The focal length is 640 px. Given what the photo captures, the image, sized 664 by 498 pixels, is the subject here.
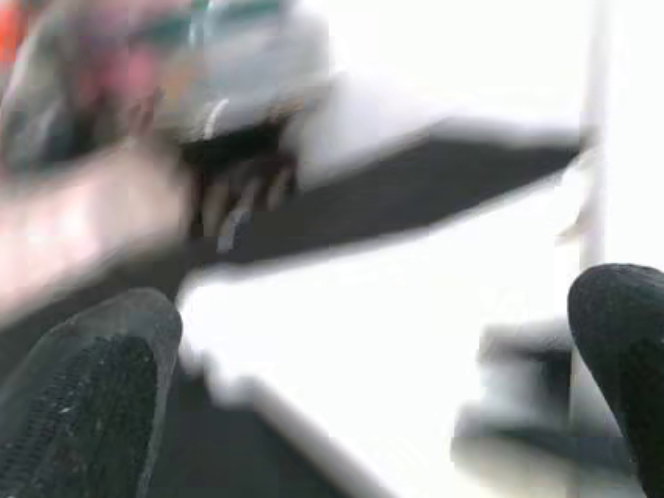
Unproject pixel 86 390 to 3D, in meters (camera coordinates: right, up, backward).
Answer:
(-0.028, -0.016, -0.073)

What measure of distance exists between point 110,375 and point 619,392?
0.217 feet

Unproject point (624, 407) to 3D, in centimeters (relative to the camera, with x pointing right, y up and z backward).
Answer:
(3.9, -2.1, -8.6)

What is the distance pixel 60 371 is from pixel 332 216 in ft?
2.436

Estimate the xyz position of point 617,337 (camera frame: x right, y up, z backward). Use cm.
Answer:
(3.9, -1.2, -8.8)

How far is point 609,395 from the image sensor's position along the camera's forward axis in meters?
0.090

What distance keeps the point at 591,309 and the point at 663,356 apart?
0.059 feet

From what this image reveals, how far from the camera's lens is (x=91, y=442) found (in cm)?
7.1

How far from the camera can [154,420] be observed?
87 mm

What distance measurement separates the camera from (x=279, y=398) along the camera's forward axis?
1.665ft

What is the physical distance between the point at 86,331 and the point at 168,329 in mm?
14

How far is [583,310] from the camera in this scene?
98 mm

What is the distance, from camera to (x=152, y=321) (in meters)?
0.088

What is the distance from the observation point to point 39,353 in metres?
0.079

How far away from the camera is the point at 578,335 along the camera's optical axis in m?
0.102

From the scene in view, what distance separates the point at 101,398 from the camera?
7.4 cm
